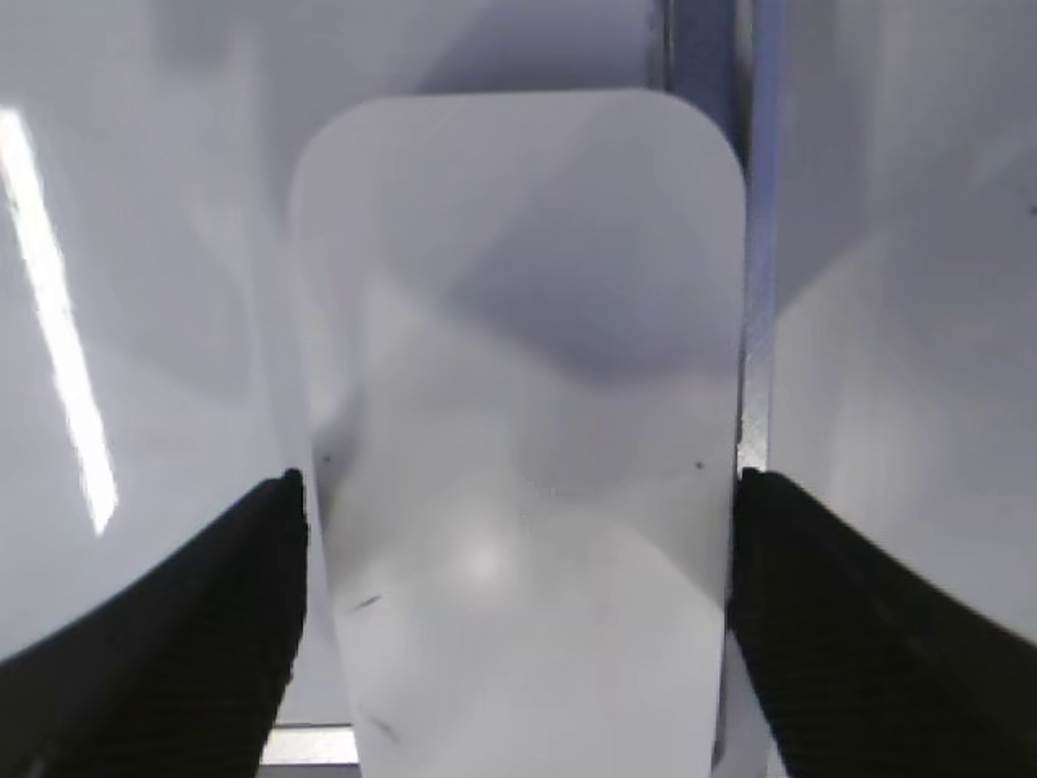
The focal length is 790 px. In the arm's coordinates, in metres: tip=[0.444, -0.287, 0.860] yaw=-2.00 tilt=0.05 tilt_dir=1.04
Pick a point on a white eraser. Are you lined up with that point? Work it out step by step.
White eraser: at (519, 422)
Going straight down, the gripper lands at: (514, 526)
Gap right in the image ~ 0.001 m
Gap up in the image ~ 0.018 m
Image right, in the arm's axes = (cos(yaw), sin(yaw)) = (cos(-2.00), sin(-2.00)) = (-0.416, -0.909)
Image up, in the arm's axes = (-sin(yaw), cos(yaw)) = (0.909, -0.416)
Move = gap right * image right + gap up * image up = 0.001 * (-0.416, -0.909) + 0.018 * (0.909, -0.416) = (0.016, -0.008) m
New position = tip + move = (0.444, -0.287) + (0.016, -0.008) = (0.460, -0.295) m
Length of the move = sqrt(0.016**2 + (-0.008)**2) = 0.018 m
Lined up (within 0.02 m)? 0.018 < 0.02, so yes
